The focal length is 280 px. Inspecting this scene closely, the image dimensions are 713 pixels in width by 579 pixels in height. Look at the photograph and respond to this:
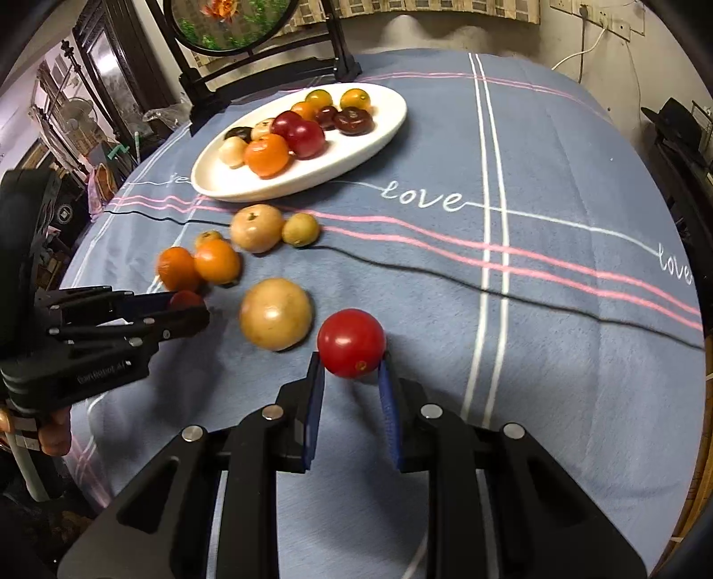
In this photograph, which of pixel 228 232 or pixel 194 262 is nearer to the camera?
pixel 194 262

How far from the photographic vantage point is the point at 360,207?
0.686 feet

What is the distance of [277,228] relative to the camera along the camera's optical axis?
20.1 centimetres

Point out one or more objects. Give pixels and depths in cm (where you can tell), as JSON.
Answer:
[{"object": "bright red tomato", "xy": [351, 343], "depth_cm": 10.7}, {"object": "dark wooden stand", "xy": [210, 98], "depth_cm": 43.8}, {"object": "thin black cable", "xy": [446, 276]}]

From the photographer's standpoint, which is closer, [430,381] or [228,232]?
[430,381]

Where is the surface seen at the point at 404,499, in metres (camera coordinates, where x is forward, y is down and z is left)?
(0.108, 0.106, -0.026)

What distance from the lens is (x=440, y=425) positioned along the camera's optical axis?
0.225 feet

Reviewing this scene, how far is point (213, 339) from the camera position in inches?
7.21

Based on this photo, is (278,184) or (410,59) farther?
(410,59)

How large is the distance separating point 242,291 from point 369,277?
3.87 inches

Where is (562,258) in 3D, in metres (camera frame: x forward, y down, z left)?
(0.144, -0.022, -0.141)

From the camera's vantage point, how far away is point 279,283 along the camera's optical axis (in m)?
0.161

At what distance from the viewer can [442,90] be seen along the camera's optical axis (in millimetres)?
280

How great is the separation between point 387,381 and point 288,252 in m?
0.139

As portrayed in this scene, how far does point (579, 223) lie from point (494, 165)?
0.088 meters

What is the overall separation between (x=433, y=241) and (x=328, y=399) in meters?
0.120

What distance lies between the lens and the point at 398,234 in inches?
7.33

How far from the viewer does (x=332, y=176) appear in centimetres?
21.2
